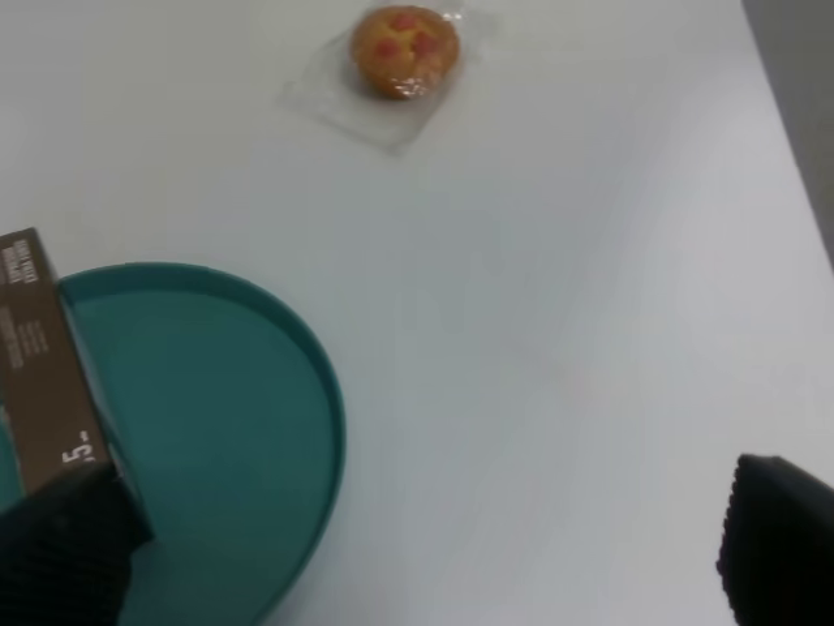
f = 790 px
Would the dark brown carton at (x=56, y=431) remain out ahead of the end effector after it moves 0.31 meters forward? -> No
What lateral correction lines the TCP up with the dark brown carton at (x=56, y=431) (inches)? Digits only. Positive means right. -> -6
